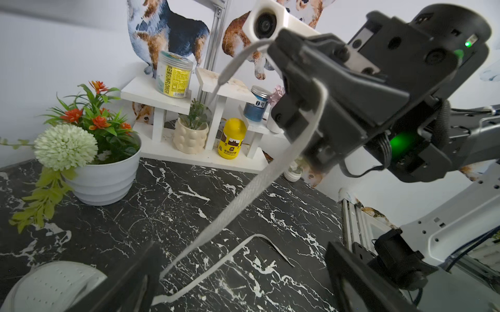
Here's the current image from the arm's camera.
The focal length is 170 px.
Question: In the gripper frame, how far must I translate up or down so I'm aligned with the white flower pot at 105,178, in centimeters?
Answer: 8.2cm down.

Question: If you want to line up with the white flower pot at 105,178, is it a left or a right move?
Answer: Left.

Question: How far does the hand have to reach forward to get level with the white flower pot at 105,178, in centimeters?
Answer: About 18.2cm.

